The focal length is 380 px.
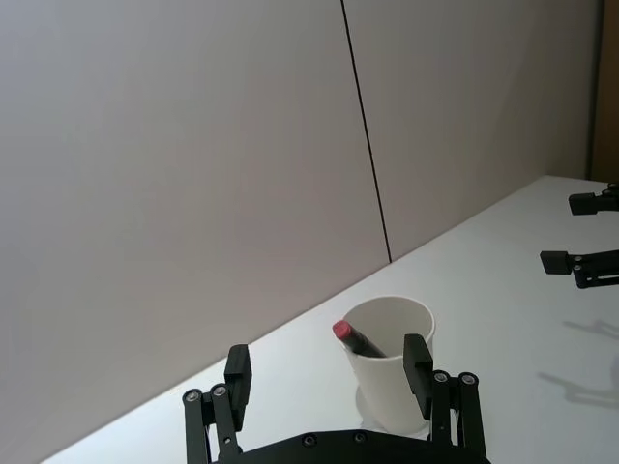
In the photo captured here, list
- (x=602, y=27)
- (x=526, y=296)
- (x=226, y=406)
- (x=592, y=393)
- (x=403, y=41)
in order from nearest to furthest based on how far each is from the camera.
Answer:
(x=226, y=406) → (x=592, y=393) → (x=526, y=296) → (x=403, y=41) → (x=602, y=27)

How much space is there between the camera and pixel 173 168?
43.4 centimetres

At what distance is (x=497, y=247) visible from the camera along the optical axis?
608mm

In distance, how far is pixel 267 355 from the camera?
51.0 centimetres

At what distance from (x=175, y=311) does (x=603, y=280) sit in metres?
0.44

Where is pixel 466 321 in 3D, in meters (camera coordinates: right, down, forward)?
(0.196, 0.120, 0.478)

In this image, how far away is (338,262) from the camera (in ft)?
1.94

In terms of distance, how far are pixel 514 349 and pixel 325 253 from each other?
27.2 cm

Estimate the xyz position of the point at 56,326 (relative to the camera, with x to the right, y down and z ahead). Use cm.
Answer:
(-27.6, 10.8, 40.9)

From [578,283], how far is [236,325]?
15.84 inches

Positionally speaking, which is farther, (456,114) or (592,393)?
(456,114)

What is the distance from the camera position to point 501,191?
740mm

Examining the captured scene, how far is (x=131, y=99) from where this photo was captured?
1.294 feet

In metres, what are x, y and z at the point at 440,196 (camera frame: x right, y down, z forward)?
(0.225, -0.052, 0.662)

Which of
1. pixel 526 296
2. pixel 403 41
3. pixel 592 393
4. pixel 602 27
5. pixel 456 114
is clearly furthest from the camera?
pixel 602 27

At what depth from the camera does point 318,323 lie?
0.55m

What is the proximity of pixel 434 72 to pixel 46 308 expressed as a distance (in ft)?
1.96

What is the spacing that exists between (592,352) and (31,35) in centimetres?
63.1

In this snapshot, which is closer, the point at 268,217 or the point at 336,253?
the point at 268,217

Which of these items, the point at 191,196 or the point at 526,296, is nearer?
the point at 191,196

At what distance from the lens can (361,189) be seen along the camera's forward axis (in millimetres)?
575

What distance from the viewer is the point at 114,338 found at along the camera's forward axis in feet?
1.46

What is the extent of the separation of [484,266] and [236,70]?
0.45m
